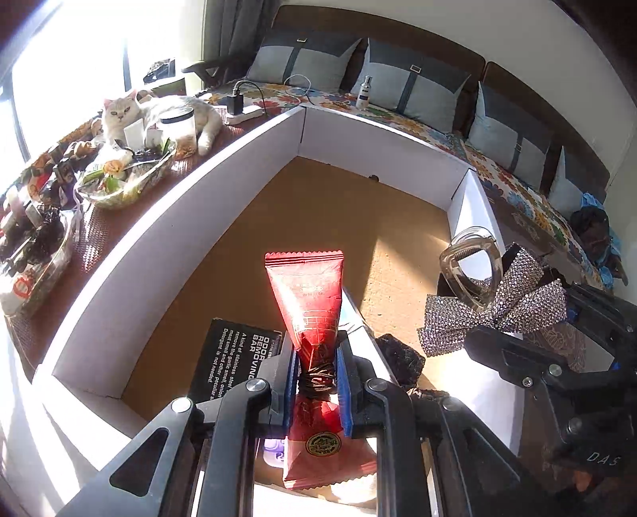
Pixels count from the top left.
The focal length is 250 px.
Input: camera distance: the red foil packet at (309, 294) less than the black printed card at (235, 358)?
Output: Yes.
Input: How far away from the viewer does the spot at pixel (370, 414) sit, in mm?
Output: 68 millimetres.
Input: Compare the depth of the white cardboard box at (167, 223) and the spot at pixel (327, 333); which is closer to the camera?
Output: The spot at pixel (327, 333).
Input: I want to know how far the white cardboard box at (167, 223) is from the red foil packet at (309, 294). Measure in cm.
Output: 13.9 centimetres.
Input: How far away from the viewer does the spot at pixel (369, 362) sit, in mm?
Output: 92 millimetres.
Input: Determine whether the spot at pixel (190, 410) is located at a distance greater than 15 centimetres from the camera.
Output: No.
